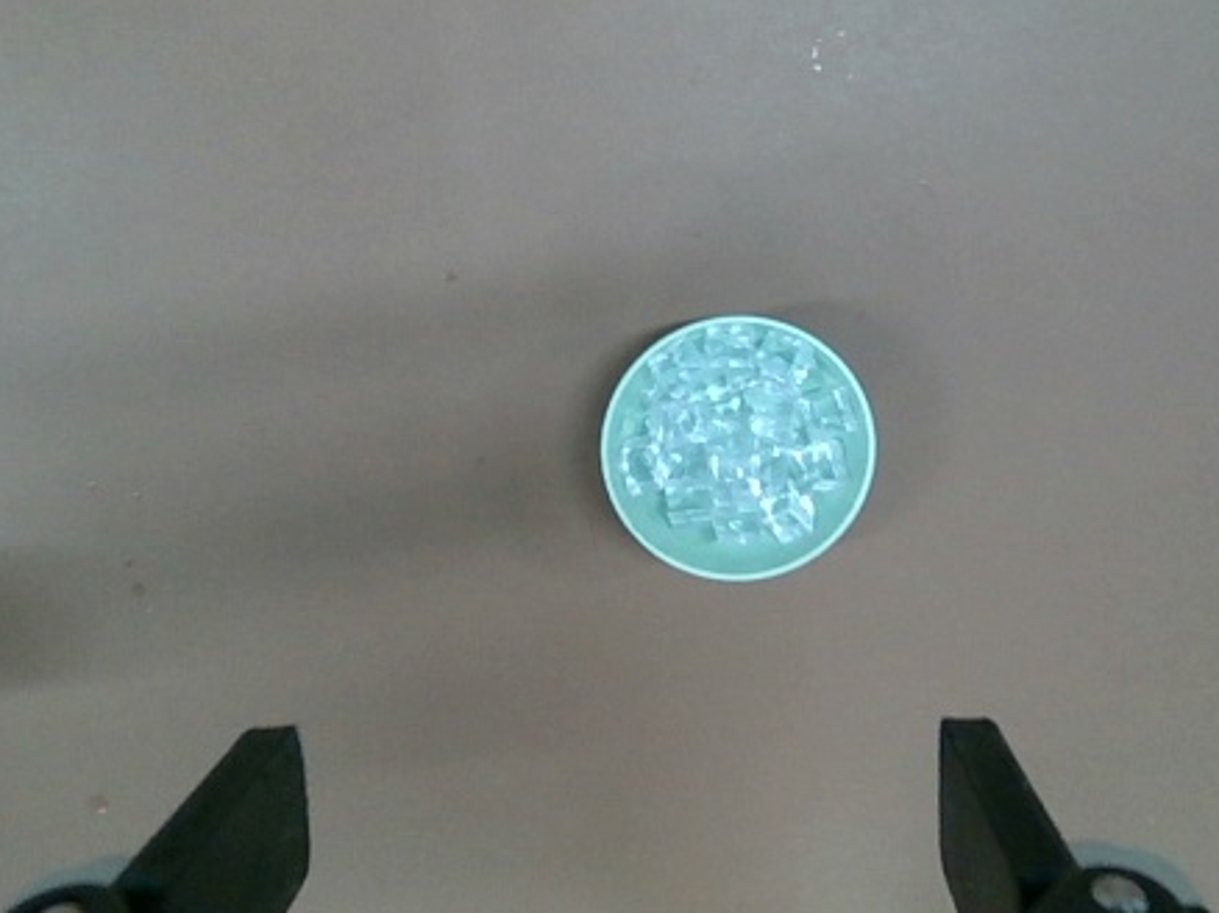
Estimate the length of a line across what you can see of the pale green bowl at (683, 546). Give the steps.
Real size ≈ 13.5 cm
Opposite edges: (602, 448), (875, 448)
Size in the image = 875 - 602 = 273 px
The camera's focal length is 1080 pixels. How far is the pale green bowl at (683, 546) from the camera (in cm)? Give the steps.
Depth = focal length · real size / size in the image = 1080 · 13.5 / 273 = 53.4 cm
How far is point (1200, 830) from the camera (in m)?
0.630
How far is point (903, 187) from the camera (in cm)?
55.6
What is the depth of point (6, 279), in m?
0.559
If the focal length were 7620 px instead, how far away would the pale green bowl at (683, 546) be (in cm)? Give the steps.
Depth = focal length · real size / size in the image = 7620 · 13.5 / 273 = 376.8 cm
